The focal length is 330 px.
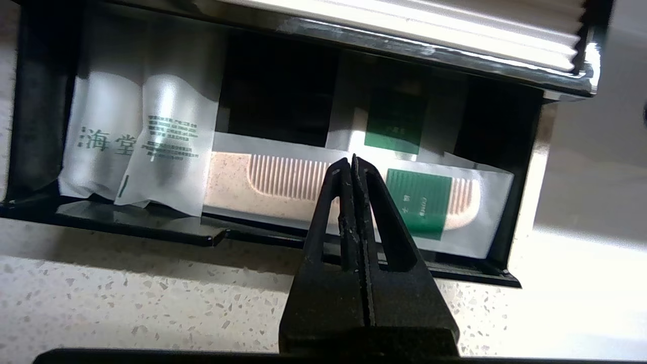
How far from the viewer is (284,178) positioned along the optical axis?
6.05 inches

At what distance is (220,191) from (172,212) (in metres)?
0.023

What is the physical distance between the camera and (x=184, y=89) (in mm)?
143

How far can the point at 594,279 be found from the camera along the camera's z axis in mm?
212

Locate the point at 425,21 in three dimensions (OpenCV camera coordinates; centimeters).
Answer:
(3.8, -6.2, 12.3)

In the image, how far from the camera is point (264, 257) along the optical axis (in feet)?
0.611

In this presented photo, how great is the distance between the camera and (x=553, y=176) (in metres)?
0.201

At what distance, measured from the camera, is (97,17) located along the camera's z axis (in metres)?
0.141

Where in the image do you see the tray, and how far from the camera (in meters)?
(151, 228), 0.130 meters

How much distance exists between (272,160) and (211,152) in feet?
0.094

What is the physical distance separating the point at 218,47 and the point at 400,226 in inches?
4.50

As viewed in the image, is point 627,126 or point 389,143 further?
point 627,126

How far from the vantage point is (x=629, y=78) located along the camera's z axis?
199 mm

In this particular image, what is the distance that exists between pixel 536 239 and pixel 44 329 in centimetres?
29.4

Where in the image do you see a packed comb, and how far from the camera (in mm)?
[283, 176], 154 mm

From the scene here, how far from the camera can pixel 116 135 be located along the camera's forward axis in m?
0.144

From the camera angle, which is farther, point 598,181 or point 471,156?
point 598,181

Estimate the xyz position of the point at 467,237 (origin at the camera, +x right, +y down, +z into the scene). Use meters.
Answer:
(0.066, 0.023, 0.149)
